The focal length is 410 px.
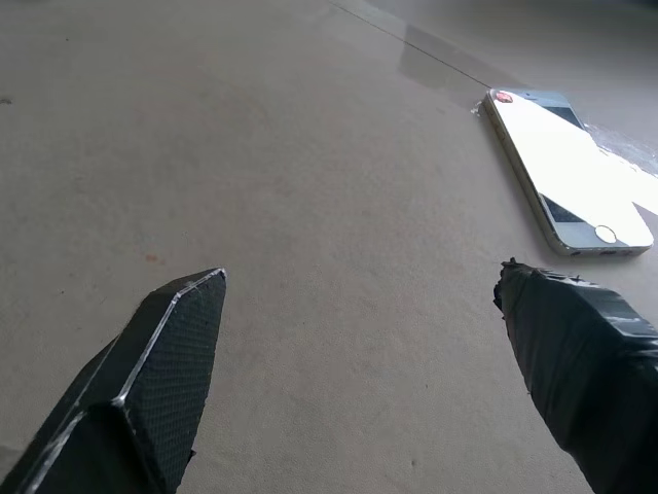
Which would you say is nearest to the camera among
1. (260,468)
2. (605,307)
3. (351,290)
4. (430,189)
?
(605,307)

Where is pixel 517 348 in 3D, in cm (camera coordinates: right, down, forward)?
(4.5, 2.4, 9.4)

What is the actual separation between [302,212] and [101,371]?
0.460 ft

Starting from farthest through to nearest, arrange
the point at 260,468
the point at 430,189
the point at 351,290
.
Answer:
the point at 430,189
the point at 351,290
the point at 260,468

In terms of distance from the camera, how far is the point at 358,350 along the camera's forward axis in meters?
0.16

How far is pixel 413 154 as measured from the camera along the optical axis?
232 mm

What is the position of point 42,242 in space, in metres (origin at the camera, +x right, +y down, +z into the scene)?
(-0.114, -0.002, 0.163)

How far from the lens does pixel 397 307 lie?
171mm

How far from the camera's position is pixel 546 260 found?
201mm

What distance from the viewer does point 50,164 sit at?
7.38 inches

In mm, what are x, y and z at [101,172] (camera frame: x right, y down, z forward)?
(-104, -35, 189)

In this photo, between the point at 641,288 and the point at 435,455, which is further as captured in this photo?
the point at 641,288

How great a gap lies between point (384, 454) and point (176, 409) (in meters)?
0.09

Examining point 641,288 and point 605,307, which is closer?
point 605,307

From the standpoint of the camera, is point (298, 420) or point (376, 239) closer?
point (298, 420)

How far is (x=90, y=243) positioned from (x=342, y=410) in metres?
0.12

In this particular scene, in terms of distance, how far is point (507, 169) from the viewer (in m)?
0.24

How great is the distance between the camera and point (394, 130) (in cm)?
24.3

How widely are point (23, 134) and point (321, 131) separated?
0.15 meters

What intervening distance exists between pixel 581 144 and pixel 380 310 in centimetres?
18.0

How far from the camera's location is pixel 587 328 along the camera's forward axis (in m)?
0.07

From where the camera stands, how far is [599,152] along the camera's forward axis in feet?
0.81

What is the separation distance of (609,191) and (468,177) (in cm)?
7.9
